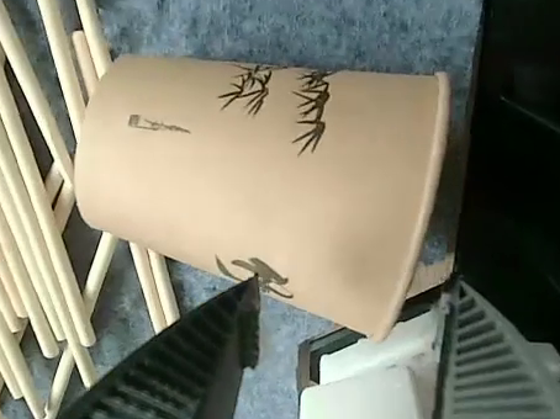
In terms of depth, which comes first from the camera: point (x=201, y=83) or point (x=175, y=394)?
The closer one is point (x=175, y=394).
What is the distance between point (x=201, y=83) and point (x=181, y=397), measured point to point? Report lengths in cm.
Straight line: 8.9cm.
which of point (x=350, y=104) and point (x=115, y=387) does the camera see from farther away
My answer is point (x=350, y=104).
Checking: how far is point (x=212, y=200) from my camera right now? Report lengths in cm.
Maybe 14.4cm.
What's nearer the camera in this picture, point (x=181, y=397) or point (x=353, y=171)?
Point (x=181, y=397) is the nearer one.
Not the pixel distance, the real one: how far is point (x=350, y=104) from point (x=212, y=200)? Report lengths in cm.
Around 4.3cm.
